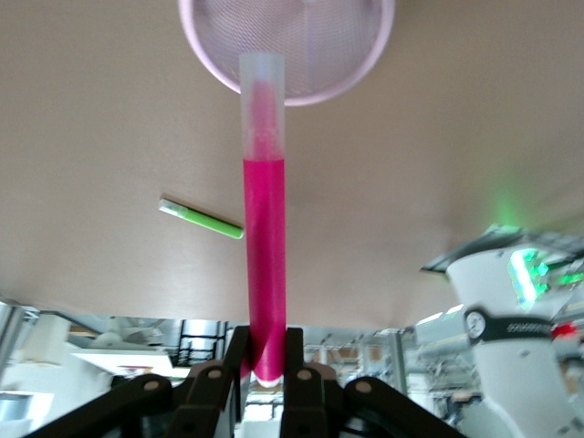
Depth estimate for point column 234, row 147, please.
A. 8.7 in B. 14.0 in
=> B
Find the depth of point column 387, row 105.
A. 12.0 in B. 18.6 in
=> A
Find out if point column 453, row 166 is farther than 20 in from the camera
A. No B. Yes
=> A
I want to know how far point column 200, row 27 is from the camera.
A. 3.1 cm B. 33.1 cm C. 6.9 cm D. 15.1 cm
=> D
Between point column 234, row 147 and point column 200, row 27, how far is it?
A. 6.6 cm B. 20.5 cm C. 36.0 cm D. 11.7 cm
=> B
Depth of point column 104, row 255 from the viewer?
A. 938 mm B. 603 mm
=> B
